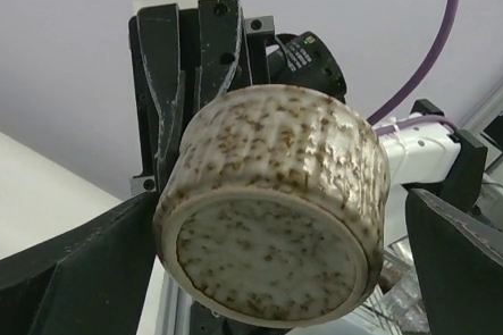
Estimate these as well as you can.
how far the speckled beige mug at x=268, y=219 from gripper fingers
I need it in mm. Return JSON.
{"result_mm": 36}
